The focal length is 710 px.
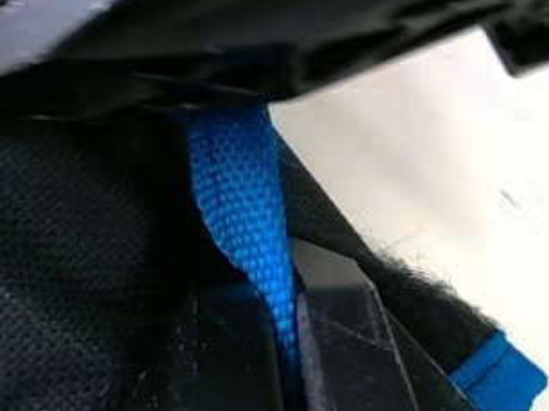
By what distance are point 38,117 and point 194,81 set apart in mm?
20

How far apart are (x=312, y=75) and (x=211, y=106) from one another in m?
0.012

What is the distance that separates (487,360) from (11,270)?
0.074m

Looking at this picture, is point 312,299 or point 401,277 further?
point 401,277

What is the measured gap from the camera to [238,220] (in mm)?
83

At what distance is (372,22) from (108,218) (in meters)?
0.041

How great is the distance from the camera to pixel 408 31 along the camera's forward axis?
0.254ft

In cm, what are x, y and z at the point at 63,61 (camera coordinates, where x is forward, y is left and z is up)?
(6.9, 2.1, 1.4)

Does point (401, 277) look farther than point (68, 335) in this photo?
Yes

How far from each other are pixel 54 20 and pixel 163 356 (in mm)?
35

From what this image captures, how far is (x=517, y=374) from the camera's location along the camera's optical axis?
0.381ft

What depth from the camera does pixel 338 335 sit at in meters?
0.071

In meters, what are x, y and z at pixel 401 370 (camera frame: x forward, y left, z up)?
(0.068, -0.012, -0.016)

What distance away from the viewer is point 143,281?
8.8 centimetres

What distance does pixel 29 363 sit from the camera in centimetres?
8.0

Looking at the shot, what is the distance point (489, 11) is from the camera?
8.1 cm

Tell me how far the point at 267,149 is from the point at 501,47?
3.3 cm

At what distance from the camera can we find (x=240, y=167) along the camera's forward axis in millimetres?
84

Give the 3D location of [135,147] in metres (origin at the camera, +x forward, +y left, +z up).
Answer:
(0.094, 0.019, 0.008)

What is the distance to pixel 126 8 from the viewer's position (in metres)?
0.063
